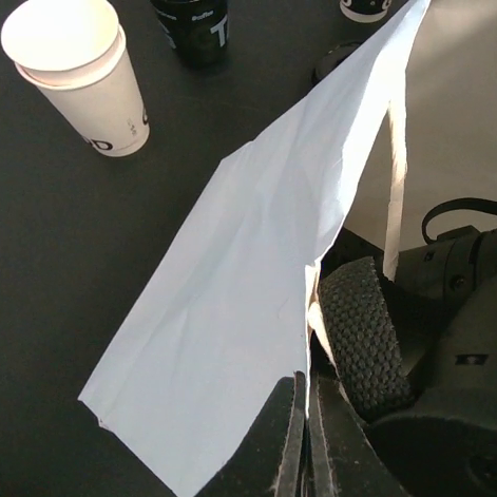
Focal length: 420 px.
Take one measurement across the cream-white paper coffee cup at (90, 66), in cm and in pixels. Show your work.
Real size ≈ 8.2 cm
Edge pixels: (53, 103), (124, 33)
Apparent size = √((124 − 53)² + (103 − 33)²) = 100 px
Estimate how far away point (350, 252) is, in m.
0.182
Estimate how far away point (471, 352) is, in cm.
8.0
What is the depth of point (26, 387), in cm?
33.8
